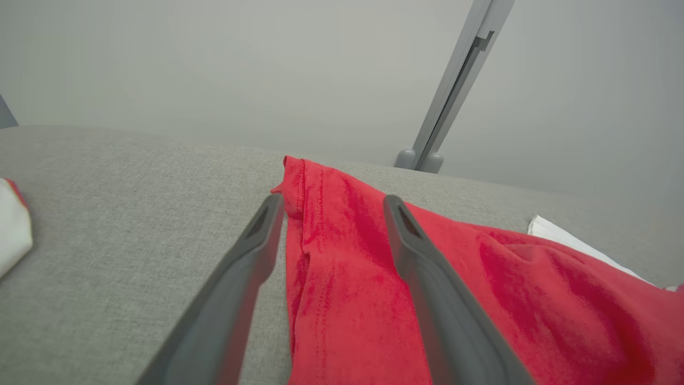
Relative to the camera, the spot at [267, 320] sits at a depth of 15.4 cm.
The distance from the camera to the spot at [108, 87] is 53.5 cm.
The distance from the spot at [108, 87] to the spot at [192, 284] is 60.4 cm.
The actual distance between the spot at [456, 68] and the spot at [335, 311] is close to 50.6 cm.
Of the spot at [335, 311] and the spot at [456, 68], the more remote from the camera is the spot at [456, 68].
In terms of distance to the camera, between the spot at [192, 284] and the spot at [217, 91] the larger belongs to the spot at [217, 91].
